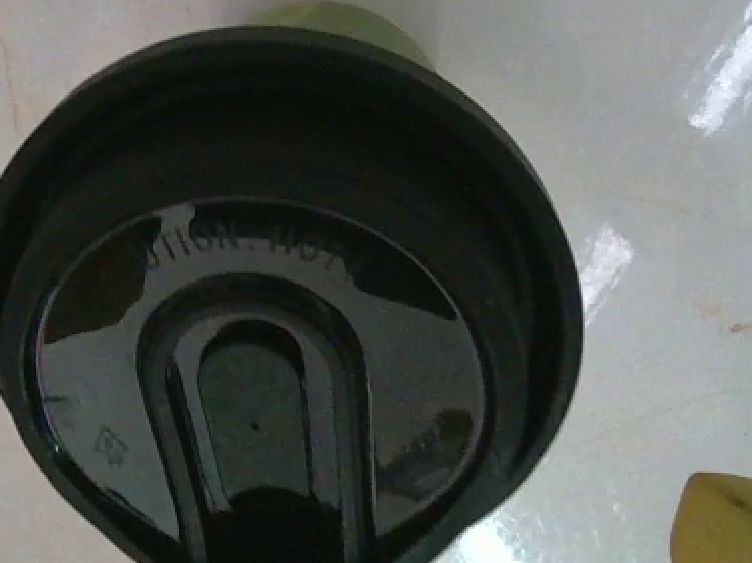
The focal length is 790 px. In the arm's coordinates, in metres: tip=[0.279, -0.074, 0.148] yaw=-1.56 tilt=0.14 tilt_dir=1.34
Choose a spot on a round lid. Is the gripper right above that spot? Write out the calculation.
Round lid: pixel (280, 306)
Going straight down, the gripper lands at: (296, 445)
Error right in the image ≈ -0.003 m
Error up in the image ≈ 0.021 m
Image right, in the arm's axes = (cos(yaw), sin(yaw)) = (cos(-1.56), sin(-1.56)) = (0.011, -1.000)
Image up, in the arm's axes = (-sin(yaw), cos(yaw)) = (1.000, 0.011)
Move = error right · image right + error up · image up = -0.003 · (0.011, -1.000) + 0.021 · (1.000, 0.011) = (0.021, 0.003) m
New position = tip + move = (0.279, -0.074) + (0.021, 0.003) = (0.300, -0.071) m
Length of the move = √(0.021² + 0.003²) = 0.021 m
Lined up (within 0.02 m)? 0.021 ≥ 0.02, so no
